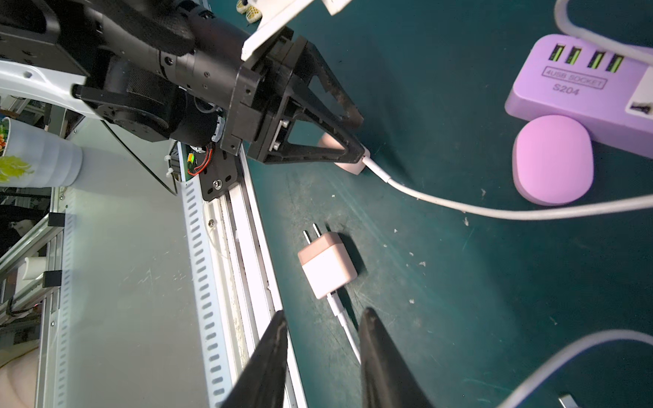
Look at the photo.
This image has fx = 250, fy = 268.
Query: I want the one farther from the camera, pixel (223, 253) or pixel (80, 44). Tell me briefly.
Result: Pixel (223, 253), I'd say.
Query: I need to know if pixel (159, 269) is closer than 32 inches to the camera.
Result: Yes
Query: What distance is the purple power strip at (580, 91) from the camera at? Tell me briefly.
Result: About 6.8 inches from the camera.
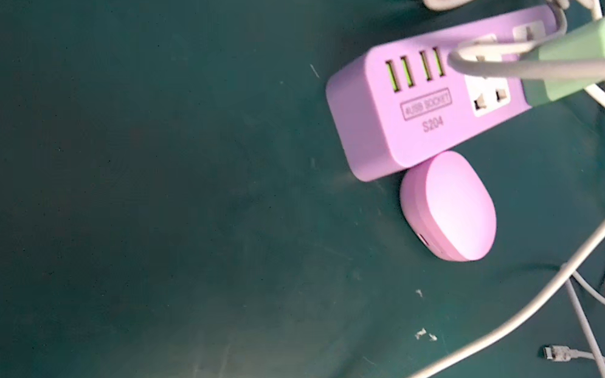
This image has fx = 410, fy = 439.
Query: I want the one farther from the camera, pixel (75, 306) or the purple case at (449, 206). Tell me briefly.
Result: The purple case at (449, 206), I'd say.
Query: I need to know if the purple power strip at (404, 118) is closer than 4.1 inches to the camera.
Result: No
Query: What distance is pixel (29, 200) from the camera at? Tell me briefly.
Result: About 5.7 inches from the camera.
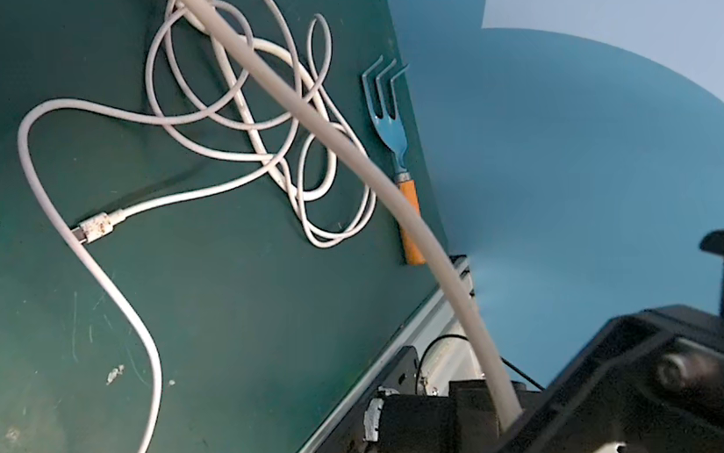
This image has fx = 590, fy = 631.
Query: I want the one farther from the camera, pixel (264, 364) or pixel (320, 39). Tell me briefly.
Result: Pixel (320, 39), I'd say.
Query: I need to know if pixel (25, 192) is closer than 20 inches to the camera.
Result: Yes
Query: What distance is pixel (419, 52) from the camera at? Tell me briefly.
Result: About 27.8 inches from the camera.
